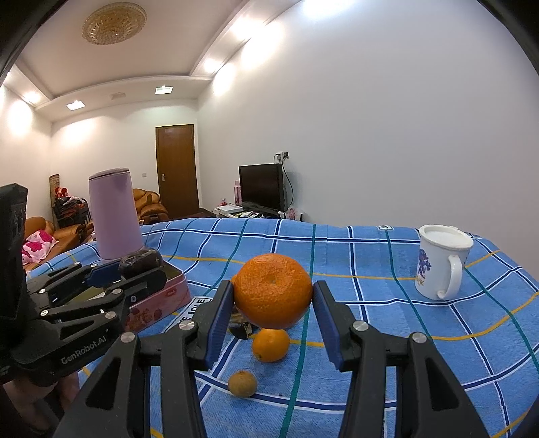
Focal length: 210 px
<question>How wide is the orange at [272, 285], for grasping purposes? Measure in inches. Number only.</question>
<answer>1.8</answer>
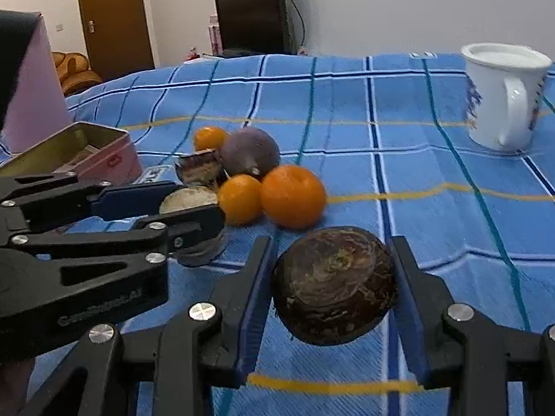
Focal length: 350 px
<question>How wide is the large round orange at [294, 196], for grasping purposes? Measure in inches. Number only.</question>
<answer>1.8</answer>
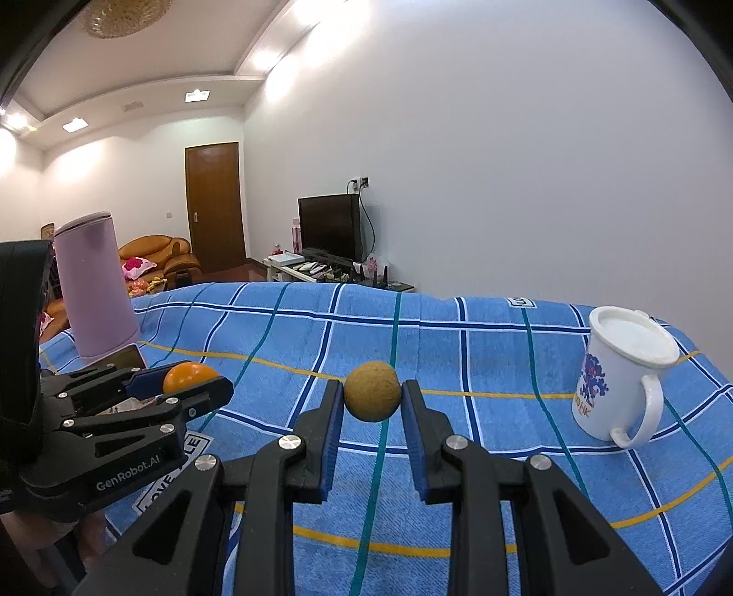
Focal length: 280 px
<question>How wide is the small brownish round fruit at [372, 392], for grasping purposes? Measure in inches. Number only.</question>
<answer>0.9</answer>
